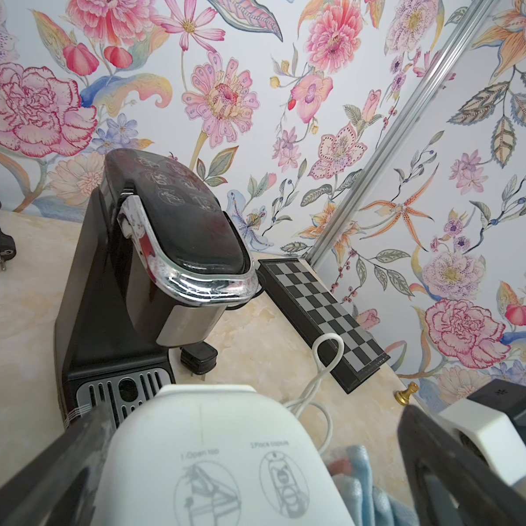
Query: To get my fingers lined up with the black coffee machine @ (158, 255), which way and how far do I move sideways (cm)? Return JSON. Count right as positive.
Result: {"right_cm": -6.5}
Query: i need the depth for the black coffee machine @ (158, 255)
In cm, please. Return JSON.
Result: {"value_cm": 19.5}
